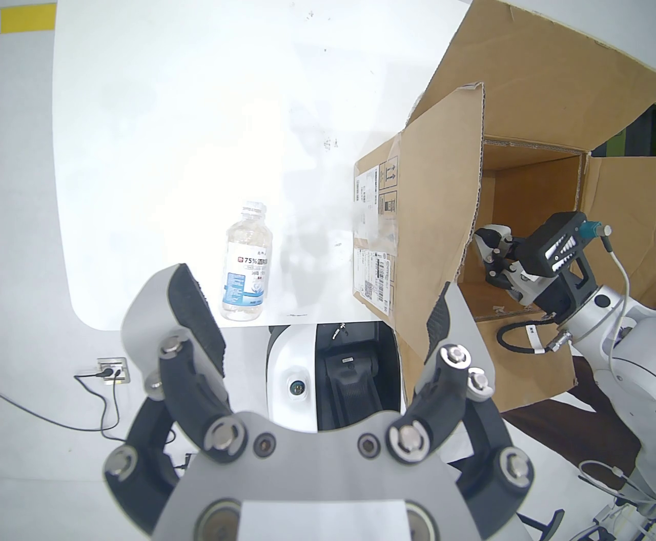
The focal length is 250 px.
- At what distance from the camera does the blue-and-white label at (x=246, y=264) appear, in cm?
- About 35.3 cm from the camera.
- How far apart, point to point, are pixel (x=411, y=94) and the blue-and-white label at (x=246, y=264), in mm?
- Straight line: 403 mm.
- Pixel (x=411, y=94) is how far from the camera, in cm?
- About 41.2 cm from the camera.
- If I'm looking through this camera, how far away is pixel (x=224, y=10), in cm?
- Pixel (x=224, y=10) sits about 32.7 cm away.
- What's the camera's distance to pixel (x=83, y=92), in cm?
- Looks like 31.2 cm.
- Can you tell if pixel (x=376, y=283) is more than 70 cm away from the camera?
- No
